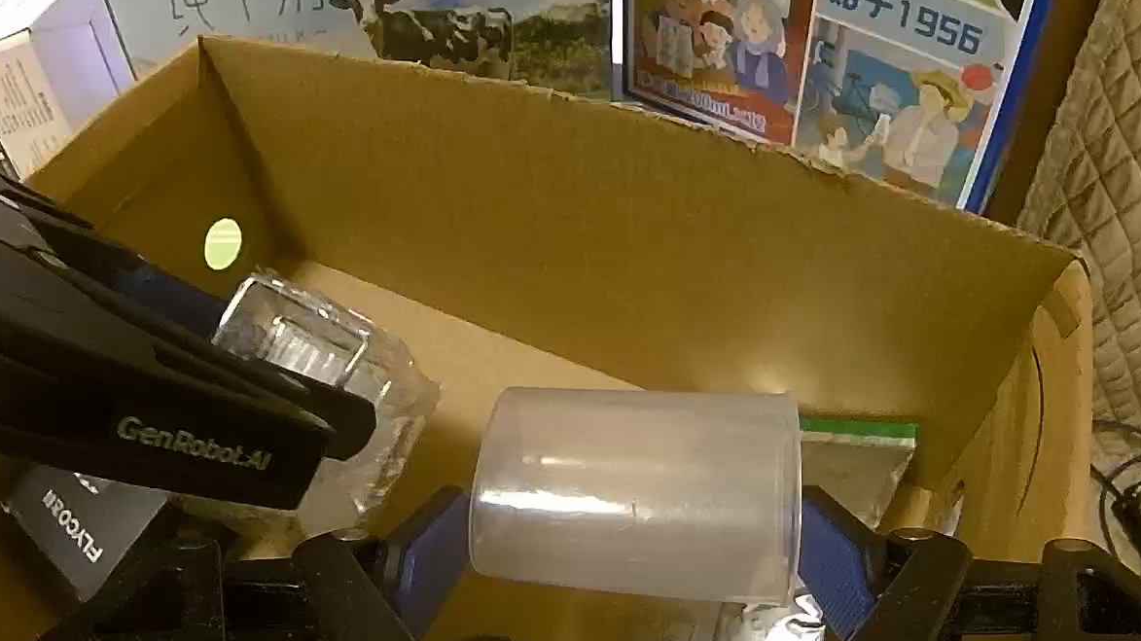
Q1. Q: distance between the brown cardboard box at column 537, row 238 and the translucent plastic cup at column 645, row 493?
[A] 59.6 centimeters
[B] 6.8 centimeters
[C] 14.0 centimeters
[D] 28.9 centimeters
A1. [C] 14.0 centimeters

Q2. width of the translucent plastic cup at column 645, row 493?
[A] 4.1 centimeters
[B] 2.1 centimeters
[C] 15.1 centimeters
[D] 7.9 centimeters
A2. [A] 4.1 centimeters

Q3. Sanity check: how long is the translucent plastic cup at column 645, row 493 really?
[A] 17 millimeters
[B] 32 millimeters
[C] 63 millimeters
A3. [C] 63 millimeters

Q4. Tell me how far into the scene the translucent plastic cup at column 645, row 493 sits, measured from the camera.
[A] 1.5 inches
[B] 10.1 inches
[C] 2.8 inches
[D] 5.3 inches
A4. [D] 5.3 inches

